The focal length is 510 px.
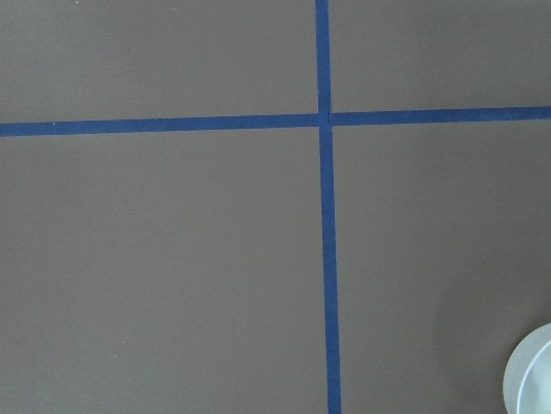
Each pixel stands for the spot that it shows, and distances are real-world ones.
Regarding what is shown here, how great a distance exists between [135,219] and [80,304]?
7.3 cm

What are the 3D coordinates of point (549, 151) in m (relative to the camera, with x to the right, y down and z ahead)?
(0.203, -0.041, 0.358)

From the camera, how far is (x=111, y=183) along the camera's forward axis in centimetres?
38.0

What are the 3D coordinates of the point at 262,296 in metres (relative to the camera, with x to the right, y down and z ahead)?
(-0.009, 0.065, 0.371)

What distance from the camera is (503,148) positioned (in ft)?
1.183

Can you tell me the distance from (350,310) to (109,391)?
18.5cm

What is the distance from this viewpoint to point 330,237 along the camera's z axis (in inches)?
14.51

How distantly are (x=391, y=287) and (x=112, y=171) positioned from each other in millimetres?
222

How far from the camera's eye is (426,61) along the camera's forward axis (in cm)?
36.5

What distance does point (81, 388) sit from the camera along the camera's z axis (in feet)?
1.246

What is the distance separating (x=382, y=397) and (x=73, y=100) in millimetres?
315

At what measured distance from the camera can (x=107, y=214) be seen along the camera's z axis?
38.0 centimetres

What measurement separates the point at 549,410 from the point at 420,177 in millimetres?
190

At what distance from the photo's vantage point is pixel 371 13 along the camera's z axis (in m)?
0.368

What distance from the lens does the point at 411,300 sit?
0.364 meters

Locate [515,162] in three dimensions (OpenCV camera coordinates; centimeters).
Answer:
(17.8, -3.3, 36.0)

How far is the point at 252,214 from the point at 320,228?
5.1 centimetres

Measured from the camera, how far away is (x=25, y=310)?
0.383 m
